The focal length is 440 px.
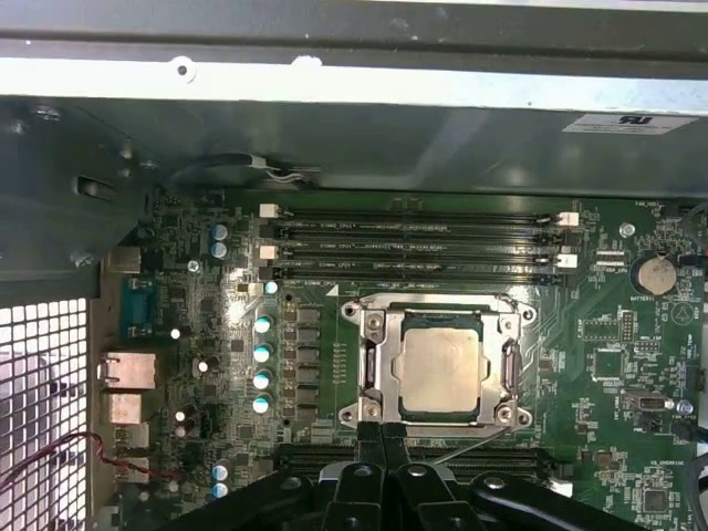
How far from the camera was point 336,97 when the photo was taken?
0.081 m

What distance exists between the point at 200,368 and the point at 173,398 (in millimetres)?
28

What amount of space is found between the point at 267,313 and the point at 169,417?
0.246 feet

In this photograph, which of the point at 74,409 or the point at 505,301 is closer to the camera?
the point at 74,409

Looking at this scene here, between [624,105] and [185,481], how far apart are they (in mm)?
248

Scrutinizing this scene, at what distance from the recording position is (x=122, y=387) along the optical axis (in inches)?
7.92

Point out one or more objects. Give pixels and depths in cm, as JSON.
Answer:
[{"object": "thin metal lever rod", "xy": [467, 449], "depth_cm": 23.1}, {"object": "cpu cover", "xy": [376, 374], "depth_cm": 22.4}]

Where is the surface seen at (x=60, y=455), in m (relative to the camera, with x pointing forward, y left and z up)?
(0.176, 0.118, -0.075)

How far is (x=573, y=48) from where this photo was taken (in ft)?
0.262

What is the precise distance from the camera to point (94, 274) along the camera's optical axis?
0.196 metres

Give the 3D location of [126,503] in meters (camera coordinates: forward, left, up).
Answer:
(0.219, 0.113, -0.118)

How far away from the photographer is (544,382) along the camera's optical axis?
23.3cm

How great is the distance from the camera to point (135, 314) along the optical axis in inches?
8.67

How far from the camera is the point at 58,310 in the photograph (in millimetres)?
173

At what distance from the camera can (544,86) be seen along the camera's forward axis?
0.266ft

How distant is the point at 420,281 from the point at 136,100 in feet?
0.559

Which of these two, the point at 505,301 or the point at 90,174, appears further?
the point at 505,301

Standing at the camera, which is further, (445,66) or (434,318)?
(434,318)
